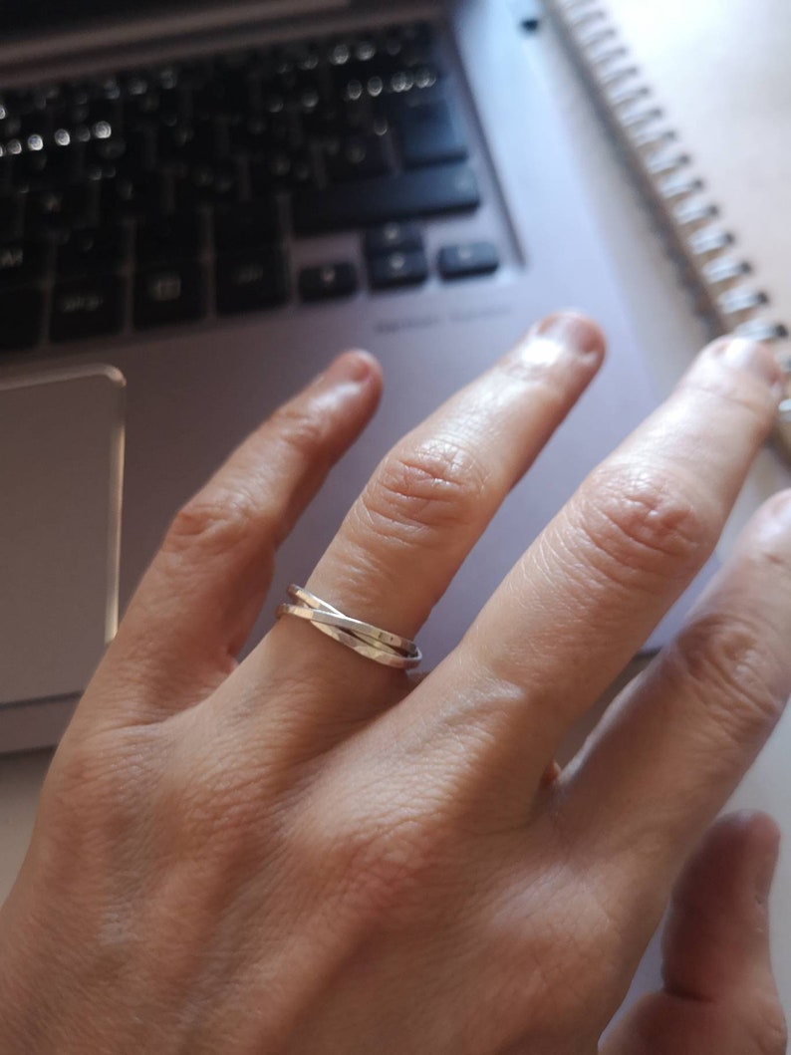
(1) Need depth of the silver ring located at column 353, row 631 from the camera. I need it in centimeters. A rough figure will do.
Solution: 15
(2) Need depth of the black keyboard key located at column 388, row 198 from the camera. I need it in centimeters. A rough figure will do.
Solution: 22
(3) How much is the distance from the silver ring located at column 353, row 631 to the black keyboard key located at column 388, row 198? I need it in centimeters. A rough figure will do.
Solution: 10
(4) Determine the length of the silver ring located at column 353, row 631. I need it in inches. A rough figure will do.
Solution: 1
